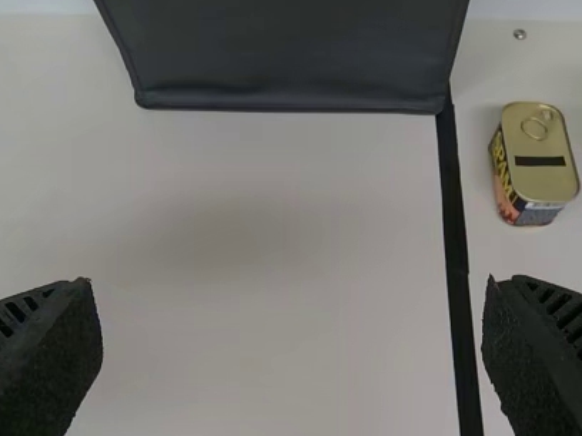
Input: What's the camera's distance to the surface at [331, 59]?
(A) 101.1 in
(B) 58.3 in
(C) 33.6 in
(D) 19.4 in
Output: (D) 19.4 in
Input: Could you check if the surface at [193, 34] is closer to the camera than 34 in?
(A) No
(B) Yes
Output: (B) Yes
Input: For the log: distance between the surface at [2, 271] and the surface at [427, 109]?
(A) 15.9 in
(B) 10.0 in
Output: (A) 15.9 in
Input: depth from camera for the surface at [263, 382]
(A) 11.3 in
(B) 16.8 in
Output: (B) 16.8 in
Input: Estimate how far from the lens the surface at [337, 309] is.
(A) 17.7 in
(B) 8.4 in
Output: (A) 17.7 in
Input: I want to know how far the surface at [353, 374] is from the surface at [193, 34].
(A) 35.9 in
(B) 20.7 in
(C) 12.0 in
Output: (C) 12.0 in
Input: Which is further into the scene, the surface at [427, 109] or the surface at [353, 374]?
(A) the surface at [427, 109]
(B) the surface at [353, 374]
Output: (A) the surface at [427, 109]
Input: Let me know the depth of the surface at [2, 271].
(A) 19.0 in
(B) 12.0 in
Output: (A) 19.0 in
